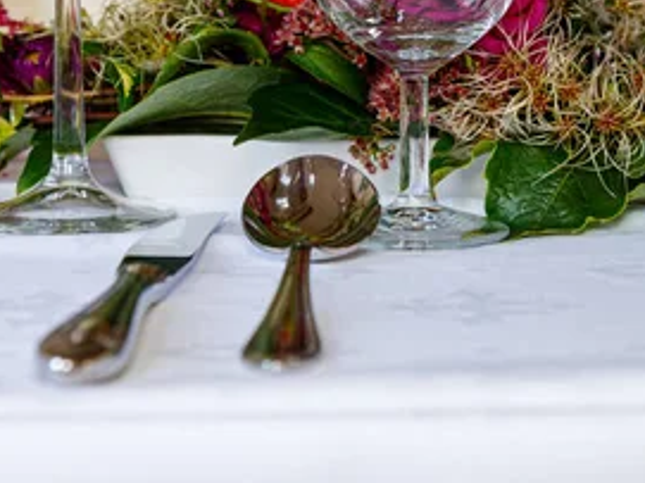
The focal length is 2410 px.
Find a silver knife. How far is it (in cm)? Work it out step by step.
Position in the image: (124, 303)
Endpoints: (55, 379), (208, 212)
Span in pixels = √((208 − 55)² + (379 − 212)²) = 226 px
True span ≈ 6.7 cm
Distance from the camera = focal length × true span ÷ span in pixels = 2410 × 6.7 ÷ 226 = 71.4 cm
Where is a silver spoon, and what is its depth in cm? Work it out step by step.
Position in the image: (301, 229)
Endpoints: (270, 367), (324, 158)
Span in pixels = √((324 − 270)² + (367 − 158)²) = 216 px
True span ≈ 7.5 cm
Distance from the camera = focal length × true span ÷ span in pixels = 2410 × 7.5 ÷ 216 = 83.7 cm
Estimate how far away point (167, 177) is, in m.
0.929
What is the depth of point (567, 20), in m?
0.931
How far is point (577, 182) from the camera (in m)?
0.892
